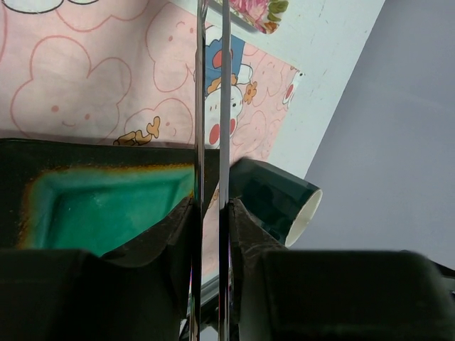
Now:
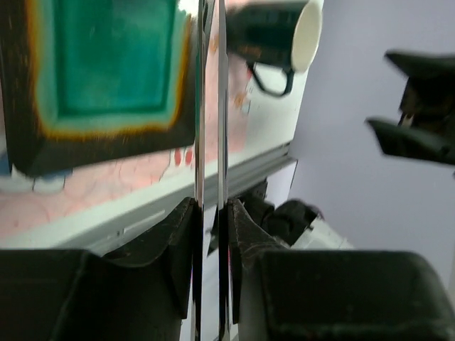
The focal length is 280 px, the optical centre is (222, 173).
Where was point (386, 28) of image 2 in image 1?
[383, 157]
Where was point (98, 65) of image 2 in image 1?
hidden
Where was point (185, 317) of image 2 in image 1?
on the gripper
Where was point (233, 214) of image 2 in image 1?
on the gripper
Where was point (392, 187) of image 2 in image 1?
hidden
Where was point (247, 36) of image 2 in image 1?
[245, 200]
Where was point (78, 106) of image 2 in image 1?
hidden
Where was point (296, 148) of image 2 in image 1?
hidden
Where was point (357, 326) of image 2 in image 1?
on the gripper
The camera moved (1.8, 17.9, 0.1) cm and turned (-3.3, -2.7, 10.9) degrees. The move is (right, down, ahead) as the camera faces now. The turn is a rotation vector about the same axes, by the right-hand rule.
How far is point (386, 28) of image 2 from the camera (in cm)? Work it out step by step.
Same point in image 1: (383, 157)
Lens distortion: small
Without the rotation = (383, 157) rotated by (3.3, 2.7, -10.9) degrees = (395, 108)
Disparity in y = 108 − 28 = 80 px
Pixels from centre = 108 − 173 = -65 px
Depth = (focal length × move down − pixels from centre × move ahead) / disparity = (280 × 17.9 − (-65) × 0.1) / 80 = (5012 − (-6.5)) / 80 = 5018.5 / 80 = 62.7 cm
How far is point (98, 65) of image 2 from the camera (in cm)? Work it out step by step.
Same point in image 1: hidden, so can't triangulate
Depth ≈ 24.5 cm
